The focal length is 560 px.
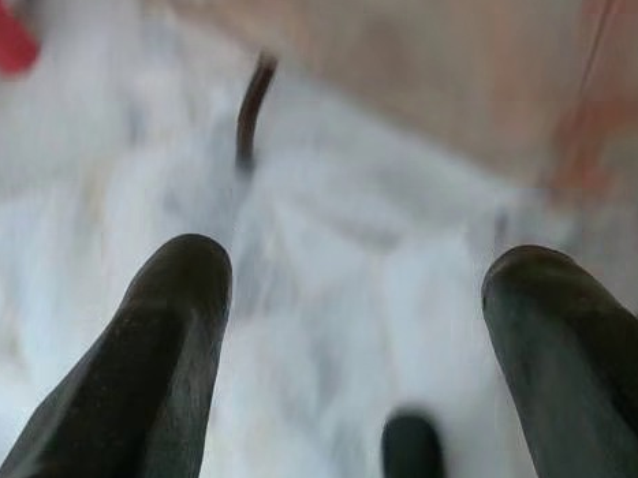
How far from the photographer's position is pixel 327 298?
25.73 inches

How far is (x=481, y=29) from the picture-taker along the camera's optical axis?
26.7 cm

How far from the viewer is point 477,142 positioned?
1.203 feet

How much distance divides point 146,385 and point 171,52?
791 millimetres

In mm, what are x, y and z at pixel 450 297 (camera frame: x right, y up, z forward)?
(151, -67, 637)

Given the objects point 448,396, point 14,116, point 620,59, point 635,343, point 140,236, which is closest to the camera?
point 635,343

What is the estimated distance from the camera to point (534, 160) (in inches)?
13.55

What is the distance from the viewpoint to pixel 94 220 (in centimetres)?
71.6

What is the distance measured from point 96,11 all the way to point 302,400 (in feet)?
2.10

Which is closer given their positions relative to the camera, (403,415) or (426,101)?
(426,101)

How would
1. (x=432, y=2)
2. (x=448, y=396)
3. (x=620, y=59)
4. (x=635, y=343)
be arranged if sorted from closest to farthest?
(x=635, y=343) → (x=620, y=59) → (x=432, y=2) → (x=448, y=396)

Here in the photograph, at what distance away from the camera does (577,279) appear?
3.37 inches

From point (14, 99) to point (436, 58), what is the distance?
2.341 ft

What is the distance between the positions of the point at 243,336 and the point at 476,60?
0.45 meters

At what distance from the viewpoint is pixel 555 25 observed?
0.781 feet

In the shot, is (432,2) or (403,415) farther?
(403,415)

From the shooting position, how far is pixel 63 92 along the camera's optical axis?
0.79m

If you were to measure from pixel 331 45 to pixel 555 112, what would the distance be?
0.15m

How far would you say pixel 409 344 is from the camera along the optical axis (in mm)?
631

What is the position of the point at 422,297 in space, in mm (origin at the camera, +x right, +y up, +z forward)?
(120, -68, 641)

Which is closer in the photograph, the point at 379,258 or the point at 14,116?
the point at 379,258

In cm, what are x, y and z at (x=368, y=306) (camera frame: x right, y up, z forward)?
(5.7, -7.9, 64.6)

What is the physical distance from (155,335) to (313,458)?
0.59 meters
